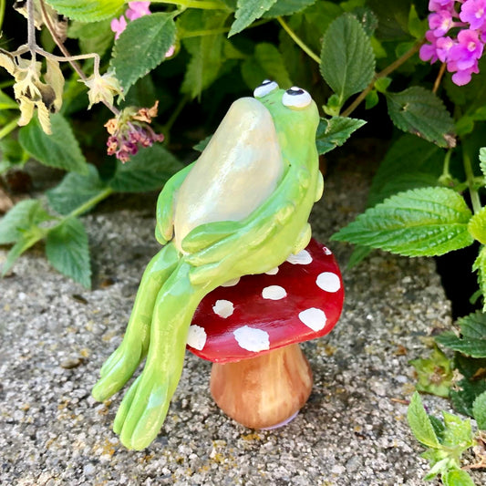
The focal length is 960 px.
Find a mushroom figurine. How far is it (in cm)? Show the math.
Position in the image: (267, 336)
Edge pixels: (225, 412), (318, 243)
Apparent size = √((318 - 225)² + (412 - 243)²) = 193 px
Physical size ≈ 5.1 cm
Distance from the camera = focal length · physical size / apparent size = 960 · 5.1 / 193 = 25.4 cm
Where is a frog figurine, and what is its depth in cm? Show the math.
Position in the image: (215, 242)
Edge pixels: (114, 430), (300, 88)
Apparent size = √((300 - 114)² + (430 - 88)²) = 389 px
Physical size ≈ 9.7 cm
Distance from the camera = focal length · physical size / apparent size = 960 · 9.7 / 389 = 23.9 cm
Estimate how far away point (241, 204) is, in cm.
23.7
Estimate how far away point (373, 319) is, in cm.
31.6
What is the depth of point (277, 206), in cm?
23.3
